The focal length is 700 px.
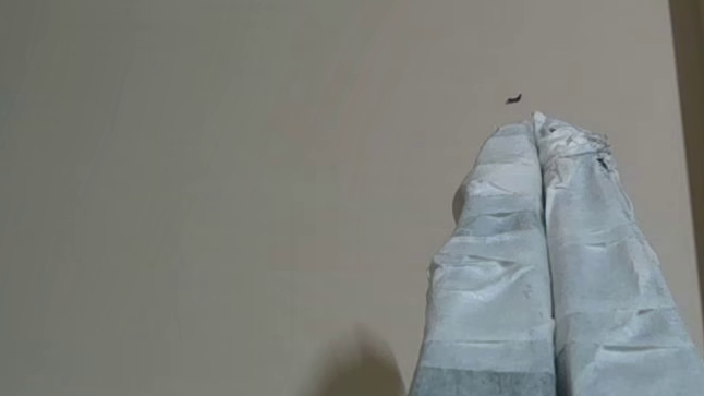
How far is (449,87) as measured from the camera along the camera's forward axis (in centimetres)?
27.0

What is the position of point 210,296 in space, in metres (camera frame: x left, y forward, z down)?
(0.046, 0.247, 0.033)

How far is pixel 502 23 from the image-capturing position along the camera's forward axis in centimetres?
28.0

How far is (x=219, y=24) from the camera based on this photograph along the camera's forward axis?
308 millimetres

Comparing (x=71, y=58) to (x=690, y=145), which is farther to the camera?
(x=71, y=58)

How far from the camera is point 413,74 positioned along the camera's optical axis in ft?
0.907

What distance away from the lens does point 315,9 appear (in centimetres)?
30.3

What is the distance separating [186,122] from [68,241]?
0.059 m

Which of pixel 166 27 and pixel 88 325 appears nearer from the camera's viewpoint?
pixel 88 325

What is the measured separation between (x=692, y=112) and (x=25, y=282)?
0.244 metres

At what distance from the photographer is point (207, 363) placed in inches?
9.28

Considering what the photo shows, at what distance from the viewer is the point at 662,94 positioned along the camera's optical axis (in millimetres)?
248

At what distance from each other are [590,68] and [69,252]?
20.2 cm

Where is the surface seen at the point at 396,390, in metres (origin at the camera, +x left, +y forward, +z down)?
(-0.014, 0.217, 0.059)

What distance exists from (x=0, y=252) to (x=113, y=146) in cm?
5.2

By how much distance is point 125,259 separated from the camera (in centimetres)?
26.0

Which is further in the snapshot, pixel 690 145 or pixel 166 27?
pixel 166 27

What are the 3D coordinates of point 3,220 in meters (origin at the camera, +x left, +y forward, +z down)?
(0.123, 0.277, 0.008)

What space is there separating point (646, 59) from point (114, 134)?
0.682ft

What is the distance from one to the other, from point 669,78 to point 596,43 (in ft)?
0.107

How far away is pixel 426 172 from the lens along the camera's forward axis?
253 millimetres
